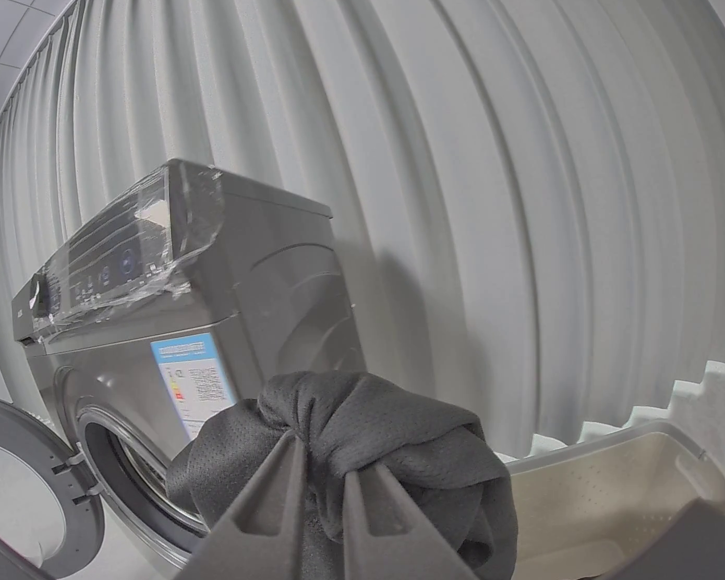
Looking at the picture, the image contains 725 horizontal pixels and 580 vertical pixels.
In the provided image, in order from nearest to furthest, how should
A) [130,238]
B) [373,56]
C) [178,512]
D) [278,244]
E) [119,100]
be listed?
[130,238] < [278,244] < [178,512] < [373,56] < [119,100]

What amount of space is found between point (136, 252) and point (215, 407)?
13.3cm

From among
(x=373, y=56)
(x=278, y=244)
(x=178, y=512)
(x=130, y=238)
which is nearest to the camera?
(x=130, y=238)

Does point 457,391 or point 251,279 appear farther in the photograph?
point 457,391

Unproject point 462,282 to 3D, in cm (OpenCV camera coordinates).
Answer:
(27.5, -2.0, 73.3)

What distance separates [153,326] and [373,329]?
1.964 feet

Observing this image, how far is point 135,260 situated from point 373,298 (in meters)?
0.61

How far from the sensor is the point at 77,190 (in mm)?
723

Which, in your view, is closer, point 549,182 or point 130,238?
point 130,238

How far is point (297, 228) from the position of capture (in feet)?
1.15

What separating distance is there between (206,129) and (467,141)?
2.604 ft

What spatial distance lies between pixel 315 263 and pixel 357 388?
32.5 centimetres

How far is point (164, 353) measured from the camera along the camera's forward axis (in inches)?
6.91

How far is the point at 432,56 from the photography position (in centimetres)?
57.3

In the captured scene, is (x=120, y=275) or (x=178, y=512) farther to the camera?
(x=178, y=512)

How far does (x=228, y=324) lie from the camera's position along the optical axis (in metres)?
0.18

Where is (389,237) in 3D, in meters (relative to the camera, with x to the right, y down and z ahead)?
(0.070, -0.133, 0.690)

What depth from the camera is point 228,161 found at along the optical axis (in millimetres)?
676

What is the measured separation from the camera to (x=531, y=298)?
0.65 metres

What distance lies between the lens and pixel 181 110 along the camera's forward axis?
66.8 centimetres

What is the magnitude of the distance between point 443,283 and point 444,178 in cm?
27.5

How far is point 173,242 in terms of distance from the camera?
0.15 metres

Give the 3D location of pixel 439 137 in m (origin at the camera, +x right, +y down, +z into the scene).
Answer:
(0.210, -0.393, 0.650)
